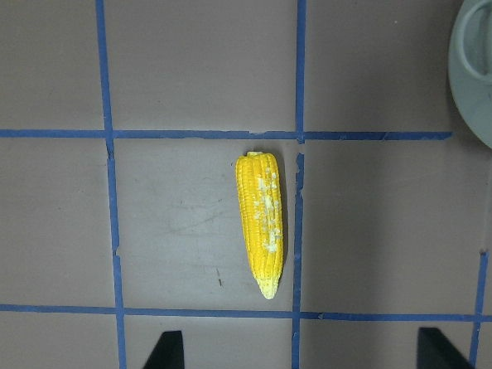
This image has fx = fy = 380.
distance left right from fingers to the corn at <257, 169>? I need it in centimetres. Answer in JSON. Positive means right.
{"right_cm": -2.5}
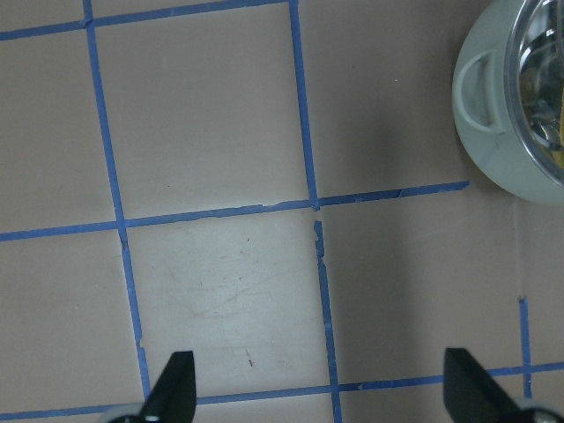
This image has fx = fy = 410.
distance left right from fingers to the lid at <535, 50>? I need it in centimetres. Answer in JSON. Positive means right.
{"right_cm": 24.5}
